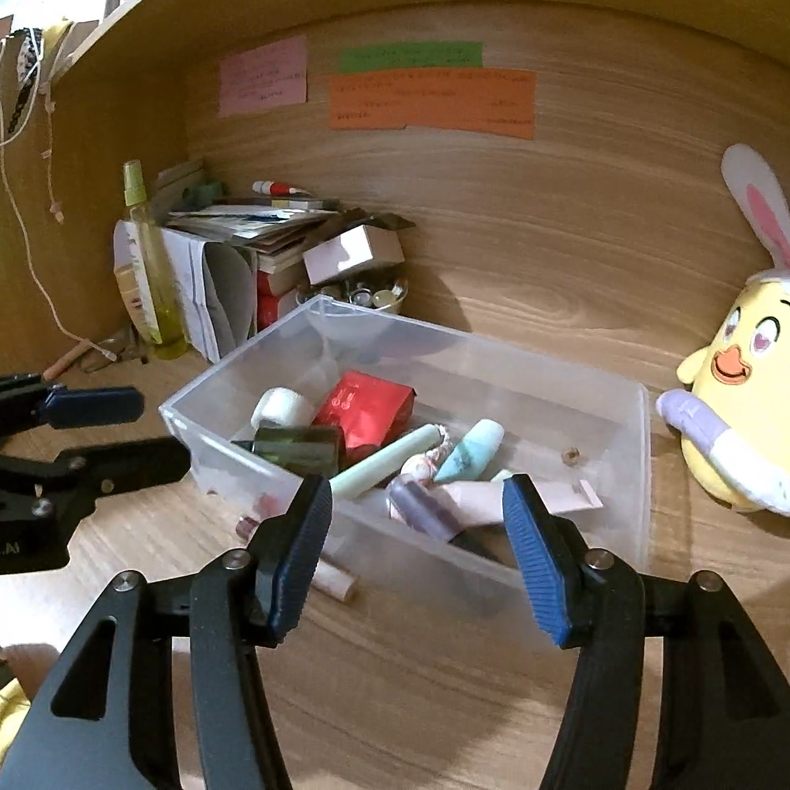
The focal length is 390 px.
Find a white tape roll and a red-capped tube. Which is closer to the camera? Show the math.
White tape roll: at (283, 407), depth ~ 24.3 cm
Red-capped tube: at (333, 578), depth ~ 18.7 cm
Depths: 18.7 < 24.3
Closer: red-capped tube
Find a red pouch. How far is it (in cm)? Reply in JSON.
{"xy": [368, 410], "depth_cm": 27.4}
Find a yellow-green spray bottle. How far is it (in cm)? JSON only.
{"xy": [153, 271], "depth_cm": 31.8}
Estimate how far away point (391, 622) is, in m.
0.181
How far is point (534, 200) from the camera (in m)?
0.306
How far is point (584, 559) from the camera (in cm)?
7.5
